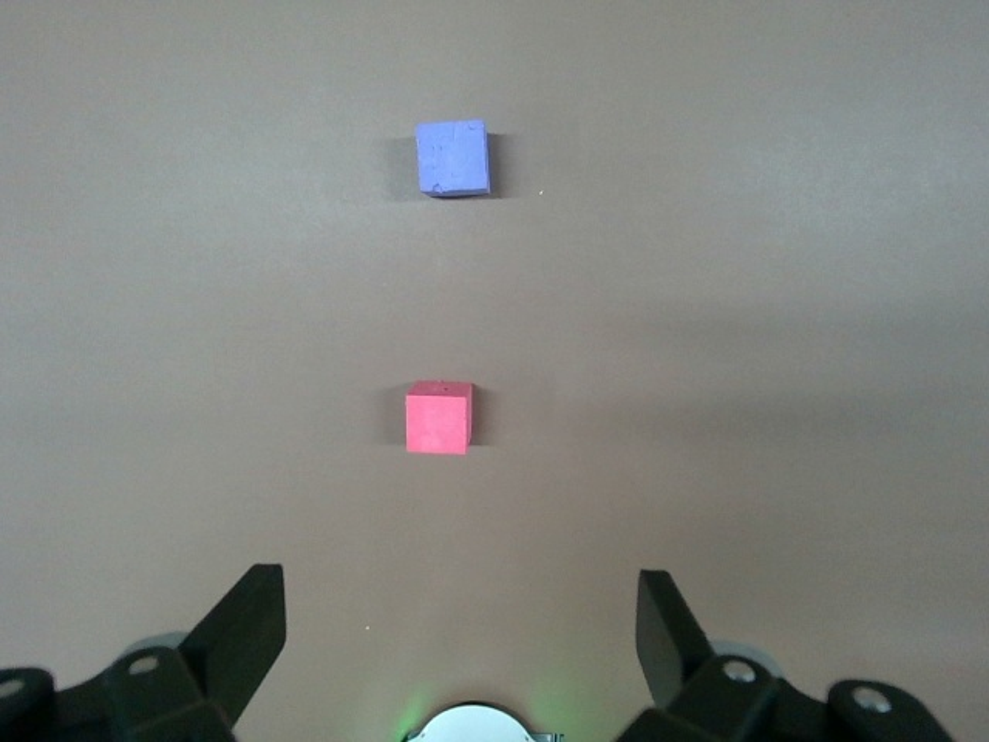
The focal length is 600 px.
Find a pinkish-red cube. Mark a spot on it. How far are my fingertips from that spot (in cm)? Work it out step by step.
Where the fingertips would meet: pixel (461, 604), depth ~ 16.4 cm
Pinkish-red cube: pixel (438, 405), depth ~ 58.2 cm
Forward = object depth - fingertip depth = 58.2 - 16.4 = 41.8 cm
Right of the fingertips ~ -4.9 cm
Down from the fingertips ~ -3.5 cm
Total distance = sqrt(forward**2 + right**2 + down**2) = sqrt(41.8**2 + (-4.9)**2 + (-3.5)**2) = 42.2 cm
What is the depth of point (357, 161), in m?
0.592
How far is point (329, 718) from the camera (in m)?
0.733
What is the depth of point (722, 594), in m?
0.677
